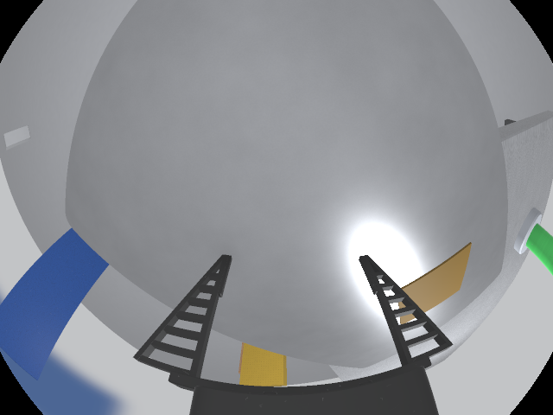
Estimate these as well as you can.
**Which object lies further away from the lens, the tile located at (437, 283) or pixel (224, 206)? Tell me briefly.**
The tile located at (437, 283) is further away.

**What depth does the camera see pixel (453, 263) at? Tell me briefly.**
Approximately 14.6 cm.

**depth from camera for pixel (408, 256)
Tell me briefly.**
About 14.0 cm from the camera.

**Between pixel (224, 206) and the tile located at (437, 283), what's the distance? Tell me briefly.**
Just about 24.3 cm.

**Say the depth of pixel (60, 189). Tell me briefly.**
Looks like 96.1 cm.

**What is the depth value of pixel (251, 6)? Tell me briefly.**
Approximately 6.4 cm.

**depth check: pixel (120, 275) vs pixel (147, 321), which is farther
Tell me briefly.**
I think pixel (147, 321).

